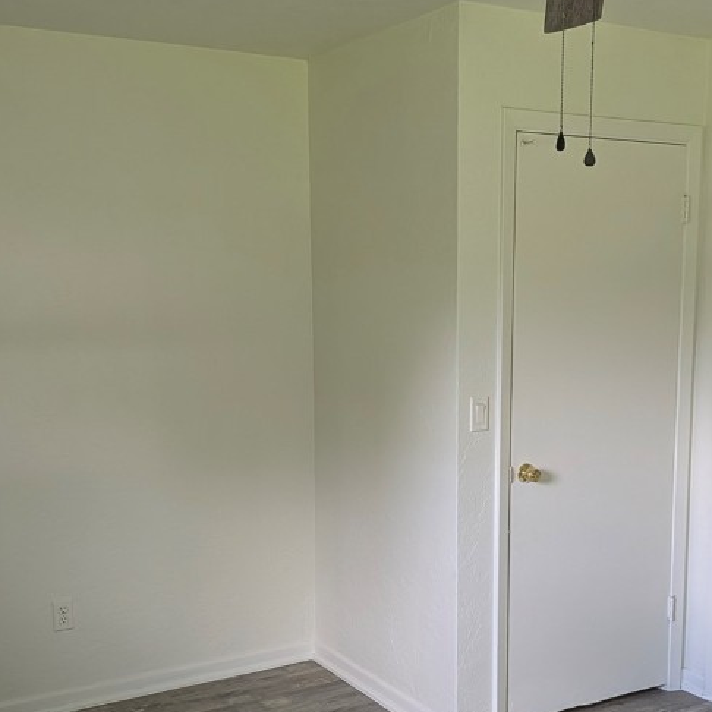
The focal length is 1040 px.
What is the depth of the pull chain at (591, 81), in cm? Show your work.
Opposite edges: (591, 25), (590, 167)
Physical span ~ 27.9 cm
Apparent span = sqrt((591 - 590)**2 + (167 - 25)**2) = 142 px
Distance from the camera = focal length * physical span / apparent span = 1040 * 27.9 / 142 = 204.3 cm
